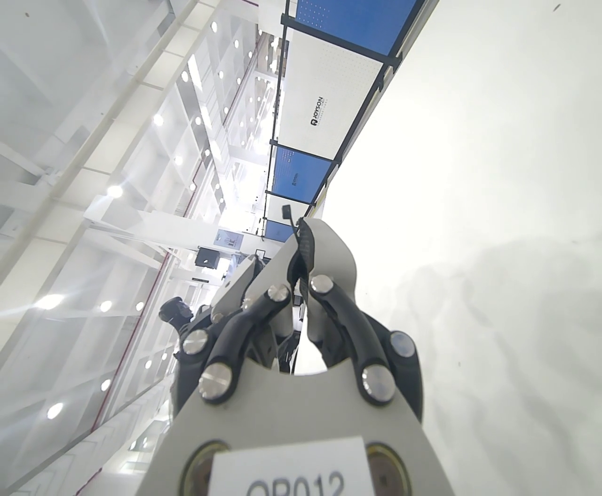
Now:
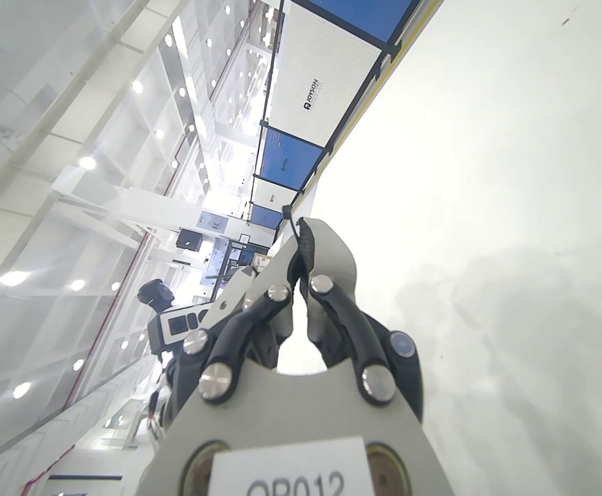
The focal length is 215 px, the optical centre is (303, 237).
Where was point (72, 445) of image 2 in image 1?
[99, 468]
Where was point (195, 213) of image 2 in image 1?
[212, 232]
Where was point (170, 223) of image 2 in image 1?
[189, 242]
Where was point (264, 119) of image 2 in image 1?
[274, 138]
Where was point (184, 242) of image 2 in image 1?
[202, 260]
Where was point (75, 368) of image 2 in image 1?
[103, 388]
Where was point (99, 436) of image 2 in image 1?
[125, 459]
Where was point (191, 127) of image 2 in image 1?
[206, 151]
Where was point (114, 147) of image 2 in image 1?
[138, 175]
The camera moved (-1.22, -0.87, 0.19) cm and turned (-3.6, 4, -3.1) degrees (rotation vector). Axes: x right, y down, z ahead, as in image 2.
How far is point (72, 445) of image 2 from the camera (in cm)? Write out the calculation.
Match in image 1: (99, 468)
Lens distortion: too large to triangulate
Estimated depth ≈ 457.4 cm
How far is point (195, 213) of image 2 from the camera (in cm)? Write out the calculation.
Match in image 1: (212, 232)
Lens distortion: small
Corrected for the turn = (212, 232) rotated by (3.6, -4, 3.1) degrees = (194, 213)
Parallax in x = 194 - 195 = -1 px, too small to triangulate
Estimated depth ≈ 511.6 cm
